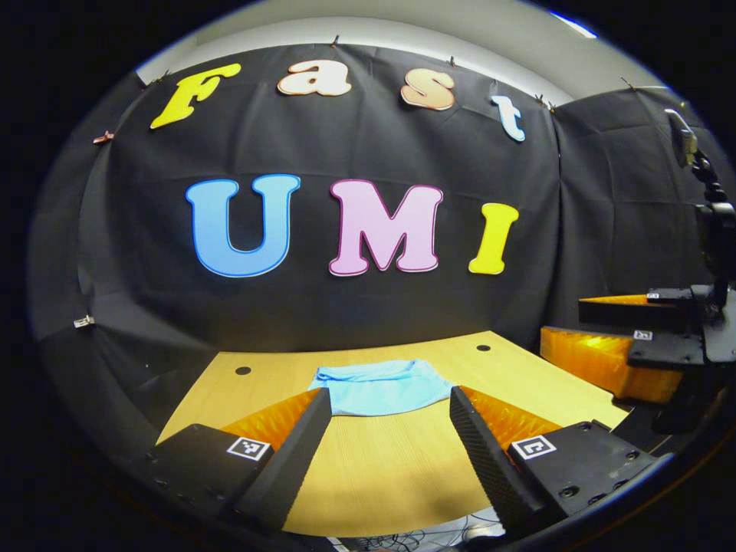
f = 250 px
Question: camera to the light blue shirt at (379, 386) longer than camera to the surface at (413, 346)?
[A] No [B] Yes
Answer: A

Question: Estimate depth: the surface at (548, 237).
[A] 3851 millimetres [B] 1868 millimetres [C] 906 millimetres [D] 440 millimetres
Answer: C

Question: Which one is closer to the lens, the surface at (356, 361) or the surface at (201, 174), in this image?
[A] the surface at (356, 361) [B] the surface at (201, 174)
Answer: B

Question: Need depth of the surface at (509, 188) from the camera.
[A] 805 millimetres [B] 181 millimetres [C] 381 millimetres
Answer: A

